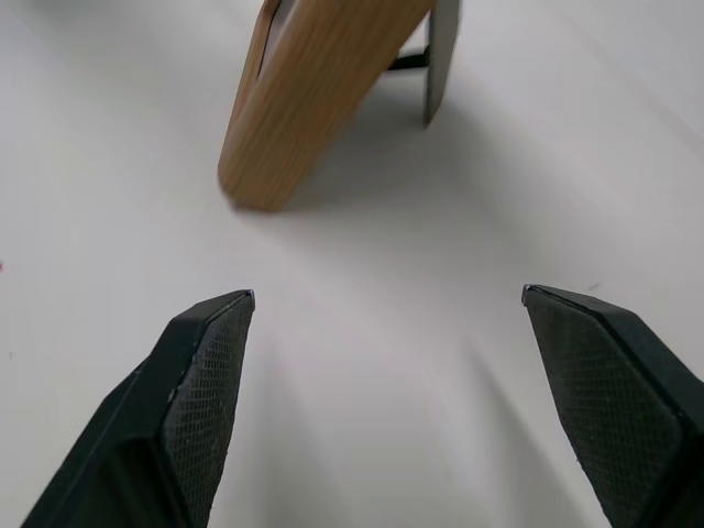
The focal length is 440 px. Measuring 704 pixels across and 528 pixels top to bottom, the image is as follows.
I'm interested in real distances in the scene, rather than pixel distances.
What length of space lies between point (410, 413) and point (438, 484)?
21mm

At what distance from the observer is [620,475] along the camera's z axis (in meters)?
0.067

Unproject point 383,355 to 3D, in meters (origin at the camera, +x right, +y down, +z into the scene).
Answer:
(0.012, 0.030, 0.142)

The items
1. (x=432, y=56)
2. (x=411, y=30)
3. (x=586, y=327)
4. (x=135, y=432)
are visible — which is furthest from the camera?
(x=432, y=56)

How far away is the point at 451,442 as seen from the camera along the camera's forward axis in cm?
13.1

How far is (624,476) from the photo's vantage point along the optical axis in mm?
67

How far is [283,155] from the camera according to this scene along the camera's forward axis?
0.493 feet

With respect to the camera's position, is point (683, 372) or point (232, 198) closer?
point (683, 372)

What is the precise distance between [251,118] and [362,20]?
47 mm

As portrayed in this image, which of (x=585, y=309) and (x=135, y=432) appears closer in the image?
(x=135, y=432)

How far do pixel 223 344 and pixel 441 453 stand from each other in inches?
3.22

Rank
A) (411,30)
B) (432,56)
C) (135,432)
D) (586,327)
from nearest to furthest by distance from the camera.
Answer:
(135,432) → (586,327) → (411,30) → (432,56)

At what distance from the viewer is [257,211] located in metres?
0.170

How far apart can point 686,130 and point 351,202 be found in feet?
0.672

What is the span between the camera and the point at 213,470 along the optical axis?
0.075m

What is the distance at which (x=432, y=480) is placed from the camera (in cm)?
12.5

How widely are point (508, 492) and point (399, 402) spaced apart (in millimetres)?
40

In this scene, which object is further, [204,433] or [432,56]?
[432,56]

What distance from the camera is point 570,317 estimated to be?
84 millimetres

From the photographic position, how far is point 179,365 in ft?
0.216

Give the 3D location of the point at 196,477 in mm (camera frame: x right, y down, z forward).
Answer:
(-23, 33, 67)

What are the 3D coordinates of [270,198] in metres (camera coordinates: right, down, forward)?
(-0.029, -0.025, 0.165)

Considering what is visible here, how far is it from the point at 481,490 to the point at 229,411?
0.270 feet
